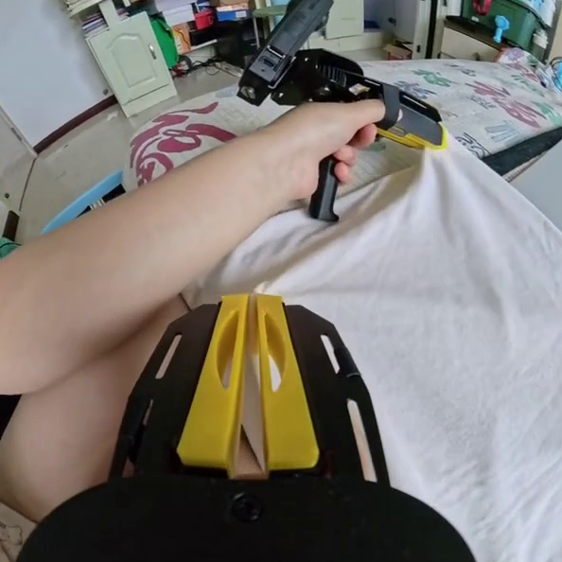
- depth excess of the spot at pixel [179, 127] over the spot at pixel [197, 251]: 0.208 meters
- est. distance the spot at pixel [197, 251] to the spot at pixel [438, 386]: 0.195 meters
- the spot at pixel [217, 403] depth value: 0.068 meters
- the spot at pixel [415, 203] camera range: 0.256 meters
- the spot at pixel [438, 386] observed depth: 0.169 meters
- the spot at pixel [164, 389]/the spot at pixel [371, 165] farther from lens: The spot at pixel [371, 165]
